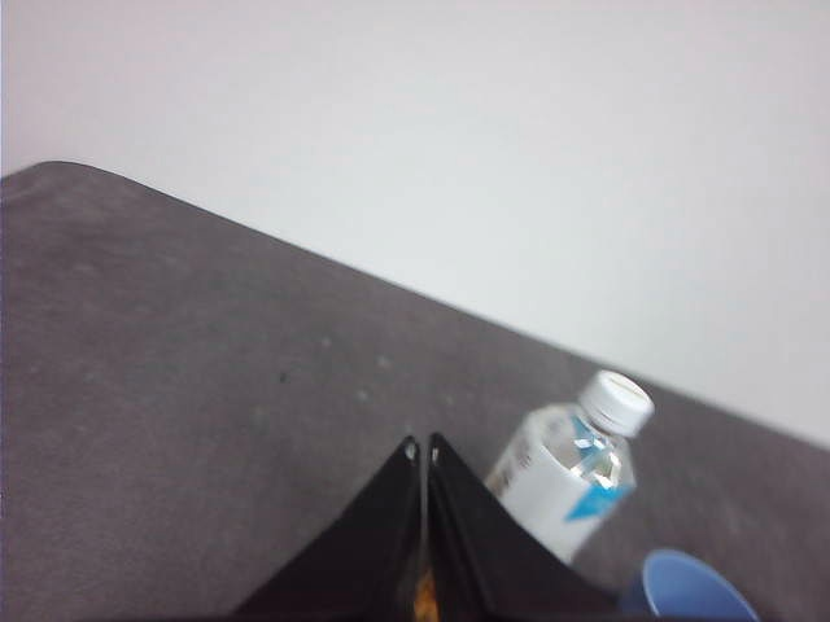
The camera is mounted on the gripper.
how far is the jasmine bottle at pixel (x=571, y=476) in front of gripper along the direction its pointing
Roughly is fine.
Roughly 14 cm ahead of the tips.
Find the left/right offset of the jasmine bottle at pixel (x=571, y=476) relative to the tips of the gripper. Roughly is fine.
7 cm right.
